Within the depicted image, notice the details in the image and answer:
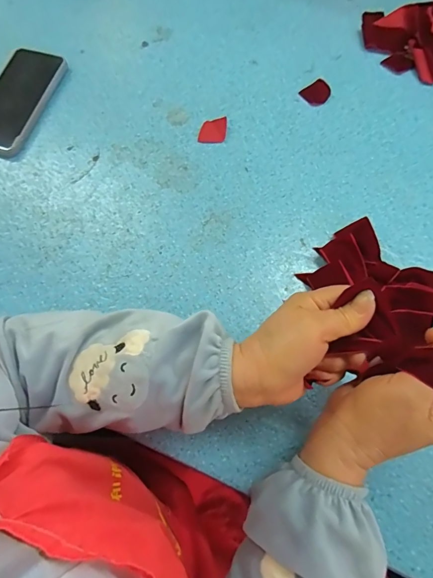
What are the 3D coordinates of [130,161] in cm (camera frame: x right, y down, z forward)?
(-10.7, -15.9, 45.0)

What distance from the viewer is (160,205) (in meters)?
0.43

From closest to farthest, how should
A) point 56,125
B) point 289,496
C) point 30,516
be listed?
point 30,516
point 289,496
point 56,125

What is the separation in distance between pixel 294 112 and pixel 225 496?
500 mm

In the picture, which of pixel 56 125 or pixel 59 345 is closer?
pixel 59 345

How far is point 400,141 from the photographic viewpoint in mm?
447

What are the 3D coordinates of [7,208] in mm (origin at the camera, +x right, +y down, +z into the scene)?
(-248, -96, 430)

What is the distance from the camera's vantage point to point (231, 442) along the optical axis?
1.118 ft

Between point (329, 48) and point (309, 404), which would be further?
point (329, 48)

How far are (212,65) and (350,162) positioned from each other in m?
0.24

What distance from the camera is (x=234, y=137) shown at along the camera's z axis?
0.46 meters

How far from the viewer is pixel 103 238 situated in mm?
415

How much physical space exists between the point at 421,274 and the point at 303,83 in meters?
0.30

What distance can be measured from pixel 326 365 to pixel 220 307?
137mm

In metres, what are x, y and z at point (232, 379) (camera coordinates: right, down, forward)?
(0.012, 0.067, 0.268)

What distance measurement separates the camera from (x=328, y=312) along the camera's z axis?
0.892ft

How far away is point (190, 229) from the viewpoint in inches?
16.38

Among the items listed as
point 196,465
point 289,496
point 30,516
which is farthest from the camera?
point 196,465

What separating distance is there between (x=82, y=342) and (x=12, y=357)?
0.05m

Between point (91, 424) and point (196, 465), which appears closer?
point (91, 424)

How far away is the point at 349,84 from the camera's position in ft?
1.58

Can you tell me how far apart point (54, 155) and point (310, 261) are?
34.2 cm

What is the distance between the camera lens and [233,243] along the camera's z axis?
1.344ft
